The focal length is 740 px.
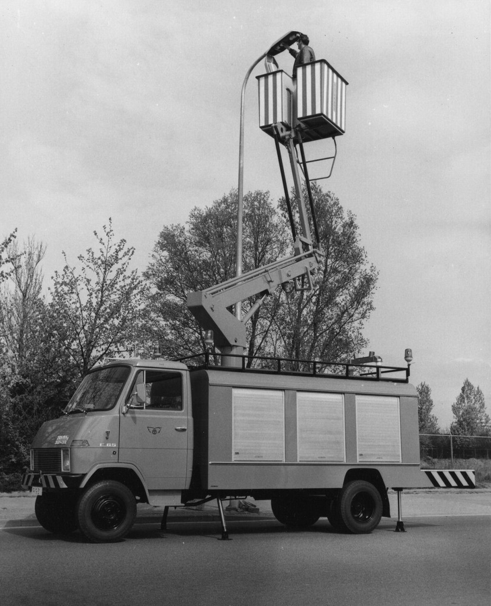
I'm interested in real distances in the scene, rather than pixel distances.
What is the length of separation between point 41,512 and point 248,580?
4723 mm

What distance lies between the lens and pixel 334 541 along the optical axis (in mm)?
10922

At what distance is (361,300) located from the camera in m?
27.2

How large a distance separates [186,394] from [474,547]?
4.67 metres

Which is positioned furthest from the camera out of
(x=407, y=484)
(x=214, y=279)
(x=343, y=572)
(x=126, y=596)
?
(x=214, y=279)

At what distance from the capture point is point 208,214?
92.9ft

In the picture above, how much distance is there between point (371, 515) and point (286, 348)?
14.7m

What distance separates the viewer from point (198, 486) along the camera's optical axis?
36.4 feet

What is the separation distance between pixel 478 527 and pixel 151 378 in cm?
687

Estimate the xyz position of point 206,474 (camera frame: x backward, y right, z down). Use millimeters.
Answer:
(-10914, -574, 2524)

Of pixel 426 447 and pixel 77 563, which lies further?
pixel 426 447

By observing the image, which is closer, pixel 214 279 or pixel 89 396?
pixel 89 396

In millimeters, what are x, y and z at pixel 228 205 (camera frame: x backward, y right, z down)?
(-28406, -633, -3743)

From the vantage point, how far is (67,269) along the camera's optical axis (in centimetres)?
2069

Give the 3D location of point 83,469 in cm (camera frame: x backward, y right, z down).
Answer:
(-999, -217, 224)

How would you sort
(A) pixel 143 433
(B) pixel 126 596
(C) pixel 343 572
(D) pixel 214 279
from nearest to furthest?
1. (B) pixel 126 596
2. (C) pixel 343 572
3. (A) pixel 143 433
4. (D) pixel 214 279

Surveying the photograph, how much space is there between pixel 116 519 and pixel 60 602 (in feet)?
12.7

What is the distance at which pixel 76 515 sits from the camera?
32.3 feet

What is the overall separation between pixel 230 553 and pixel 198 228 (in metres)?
19.9

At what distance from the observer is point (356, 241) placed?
90.9 feet

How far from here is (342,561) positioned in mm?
8859

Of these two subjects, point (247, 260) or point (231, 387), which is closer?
point (231, 387)

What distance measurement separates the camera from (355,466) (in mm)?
12227
